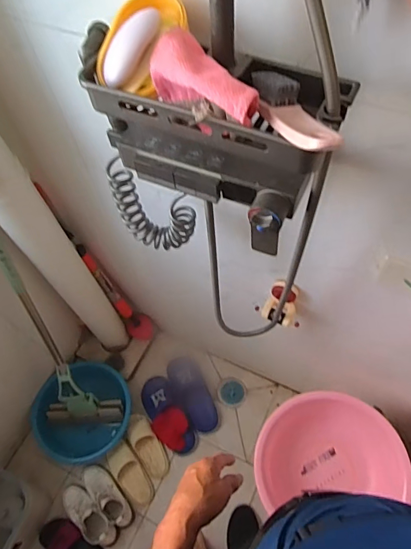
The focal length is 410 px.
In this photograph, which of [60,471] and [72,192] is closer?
[72,192]

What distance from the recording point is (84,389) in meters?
1.438

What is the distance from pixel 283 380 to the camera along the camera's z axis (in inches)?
62.48

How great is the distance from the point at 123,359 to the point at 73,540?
61.8 centimetres

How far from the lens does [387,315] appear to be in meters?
0.969

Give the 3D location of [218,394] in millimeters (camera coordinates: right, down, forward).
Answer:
(51, 464, 1600)

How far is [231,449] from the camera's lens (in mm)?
1490

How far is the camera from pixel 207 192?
537 mm

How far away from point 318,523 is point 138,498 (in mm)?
1163

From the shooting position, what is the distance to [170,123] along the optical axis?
0.437 m

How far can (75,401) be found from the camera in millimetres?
1454

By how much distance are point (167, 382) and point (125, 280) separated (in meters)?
0.420

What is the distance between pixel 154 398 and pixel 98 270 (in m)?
0.522

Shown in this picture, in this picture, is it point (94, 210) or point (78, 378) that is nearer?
point (94, 210)

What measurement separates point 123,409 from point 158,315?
37.6 cm

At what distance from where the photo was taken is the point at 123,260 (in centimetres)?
141.3

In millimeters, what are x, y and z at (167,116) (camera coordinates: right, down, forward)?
(-40, -166, 435)

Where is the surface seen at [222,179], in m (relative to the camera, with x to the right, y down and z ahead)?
(0.021, -0.118, 0.515)

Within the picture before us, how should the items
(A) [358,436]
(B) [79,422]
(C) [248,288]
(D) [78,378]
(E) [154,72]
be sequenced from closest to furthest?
1. (E) [154,72]
2. (C) [248,288]
3. (A) [358,436]
4. (D) [78,378]
5. (B) [79,422]

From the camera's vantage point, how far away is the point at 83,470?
1.463 meters

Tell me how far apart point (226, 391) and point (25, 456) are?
0.760 metres

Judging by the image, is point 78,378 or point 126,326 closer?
point 78,378

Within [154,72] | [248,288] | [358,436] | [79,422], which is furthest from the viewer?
[79,422]
